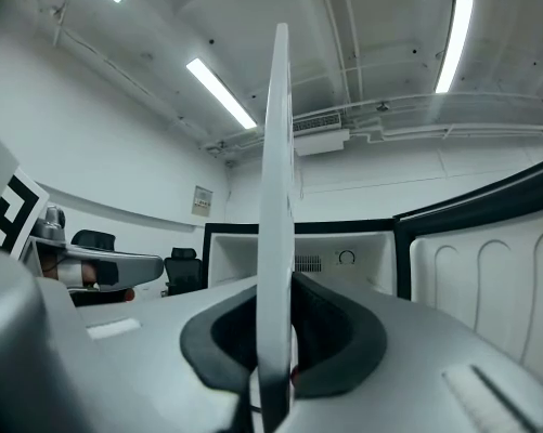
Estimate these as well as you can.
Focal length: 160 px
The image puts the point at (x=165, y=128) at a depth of two hundred forty-nine centimetres.
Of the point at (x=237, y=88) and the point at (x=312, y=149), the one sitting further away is the point at (x=312, y=149).
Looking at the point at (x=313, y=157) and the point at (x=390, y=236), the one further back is the point at (x=313, y=157).
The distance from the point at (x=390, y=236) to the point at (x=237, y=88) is two hundred ninety-three centimetres.
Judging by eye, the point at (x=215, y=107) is two hundred forty-six centimetres from the camera.
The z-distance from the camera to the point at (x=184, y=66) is one hundred sixty-four centimetres.
